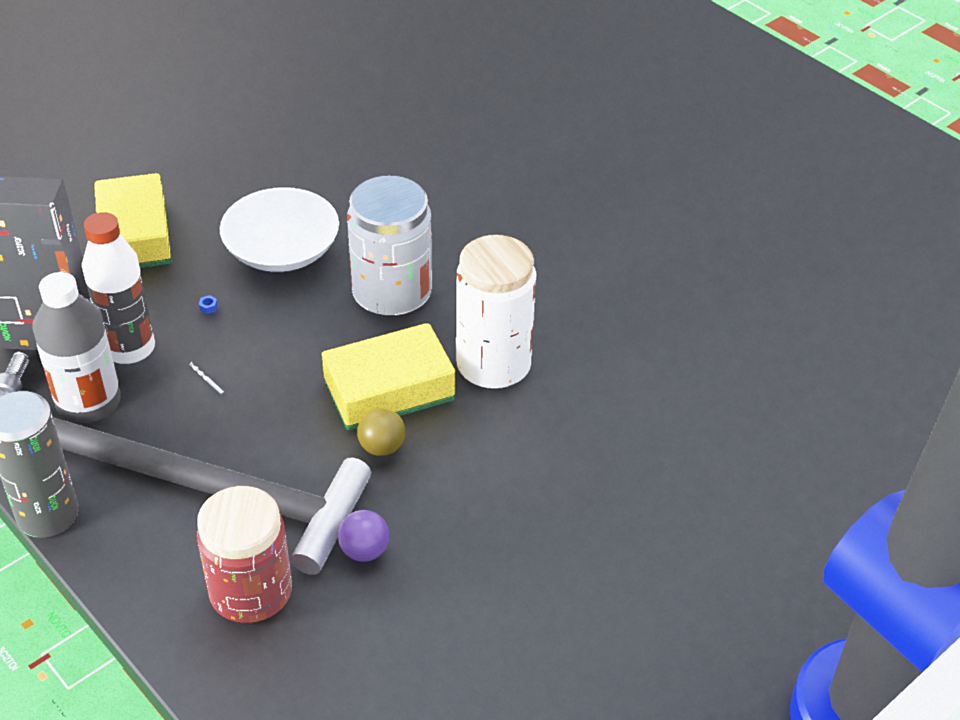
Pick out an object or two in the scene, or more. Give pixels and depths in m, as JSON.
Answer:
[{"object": "sponge", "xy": [138, 215], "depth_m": 1.473}]

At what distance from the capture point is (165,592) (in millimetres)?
1201

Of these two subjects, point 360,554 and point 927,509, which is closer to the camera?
point 927,509

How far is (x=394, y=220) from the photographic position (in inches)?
53.09

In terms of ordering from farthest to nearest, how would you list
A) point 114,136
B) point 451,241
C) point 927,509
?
point 114,136
point 451,241
point 927,509

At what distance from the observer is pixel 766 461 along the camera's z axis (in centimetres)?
130.9

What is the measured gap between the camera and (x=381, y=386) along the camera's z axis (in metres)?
1.312

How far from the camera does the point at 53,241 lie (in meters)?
1.289

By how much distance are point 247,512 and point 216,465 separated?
0.175 m

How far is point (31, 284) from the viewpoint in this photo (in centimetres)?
132.9

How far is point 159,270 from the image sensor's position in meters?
1.473

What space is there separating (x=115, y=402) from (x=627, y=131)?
66.1 cm

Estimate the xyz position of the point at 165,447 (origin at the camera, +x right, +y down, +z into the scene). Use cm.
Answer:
(-28.4, 7.9, 131.0)

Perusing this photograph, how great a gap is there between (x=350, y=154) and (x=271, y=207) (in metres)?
0.136

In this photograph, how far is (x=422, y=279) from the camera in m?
1.412

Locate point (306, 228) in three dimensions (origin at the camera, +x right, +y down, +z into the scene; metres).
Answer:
(-0.181, -0.137, 1.513)

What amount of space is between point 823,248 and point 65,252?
760mm

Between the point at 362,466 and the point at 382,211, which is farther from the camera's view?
the point at 382,211
